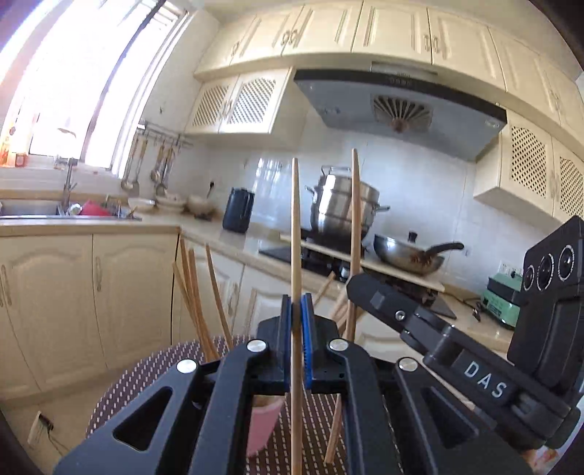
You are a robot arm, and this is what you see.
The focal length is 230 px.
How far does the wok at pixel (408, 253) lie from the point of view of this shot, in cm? Its depth is about 71.9 cm.
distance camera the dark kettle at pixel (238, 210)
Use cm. 113.2 cm from the camera.
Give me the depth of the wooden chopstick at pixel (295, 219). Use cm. It's about 15.6 cm away.
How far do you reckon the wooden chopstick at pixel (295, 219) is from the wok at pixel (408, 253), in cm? About 69.4 cm, straight-line.
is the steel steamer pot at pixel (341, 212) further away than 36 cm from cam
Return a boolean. true
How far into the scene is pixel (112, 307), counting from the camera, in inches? That's 26.8 in.
